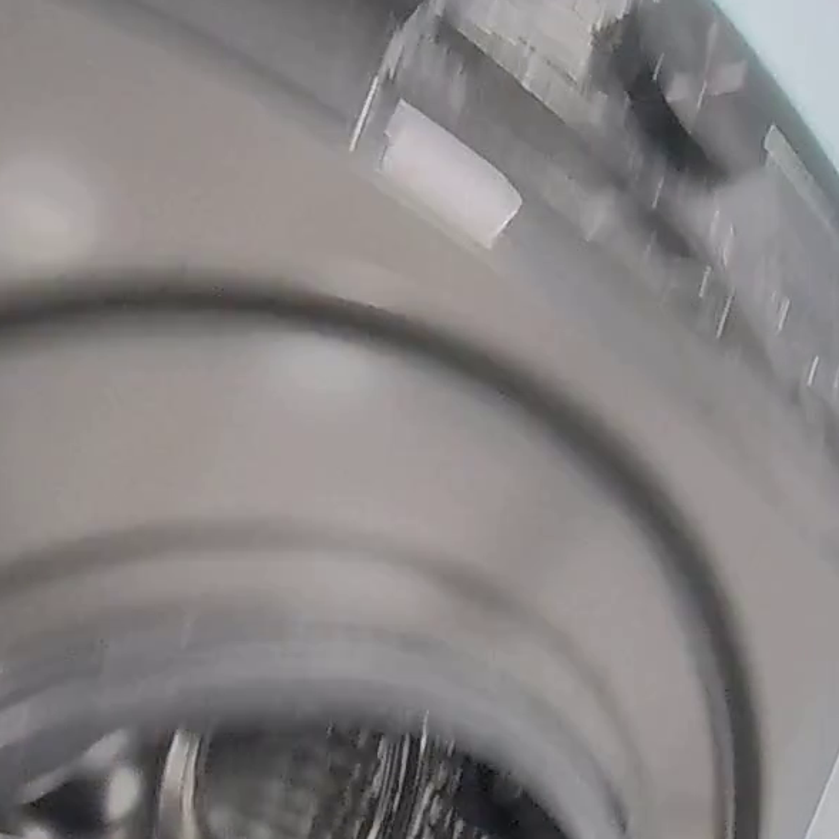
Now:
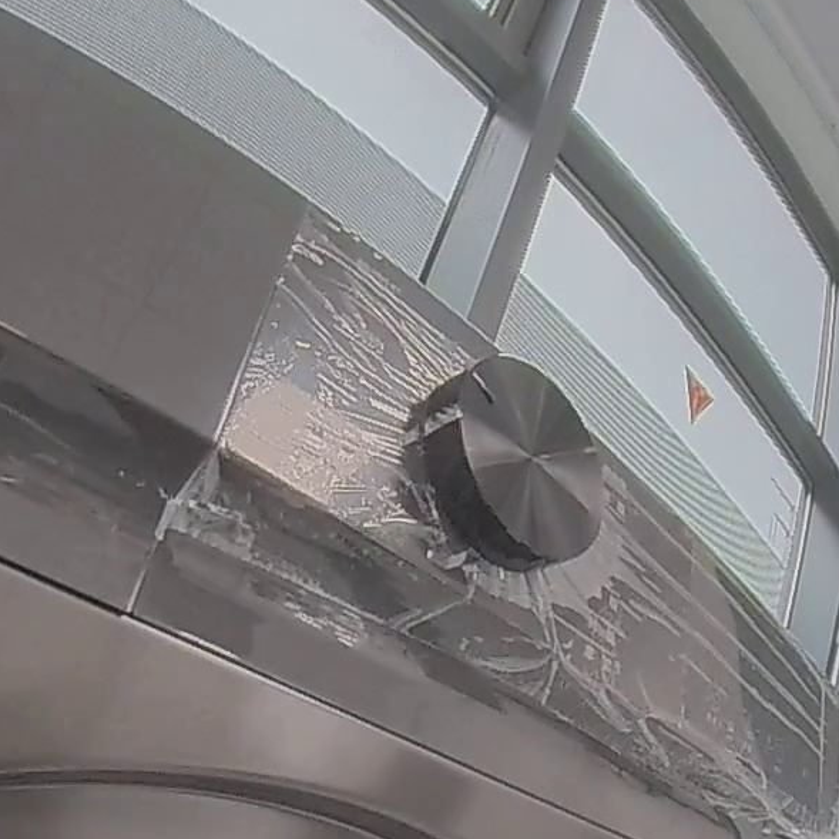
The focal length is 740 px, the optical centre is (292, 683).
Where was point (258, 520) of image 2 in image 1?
[468, 82]
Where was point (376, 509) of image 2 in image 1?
[566, 104]
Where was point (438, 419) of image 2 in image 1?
[614, 37]
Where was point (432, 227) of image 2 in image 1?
hidden
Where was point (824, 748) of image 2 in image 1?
out of view
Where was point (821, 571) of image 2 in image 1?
out of view
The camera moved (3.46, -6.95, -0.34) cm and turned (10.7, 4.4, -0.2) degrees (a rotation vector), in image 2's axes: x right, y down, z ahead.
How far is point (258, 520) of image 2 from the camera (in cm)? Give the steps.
Match in image 1: (468, 82)
Lens distortion: too large to triangulate
Depth by eye ≈ 16.1 cm
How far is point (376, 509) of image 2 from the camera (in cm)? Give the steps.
Match in image 1: (566, 104)
Lens distortion: too large to triangulate
Depth by eye ≈ 17.2 cm
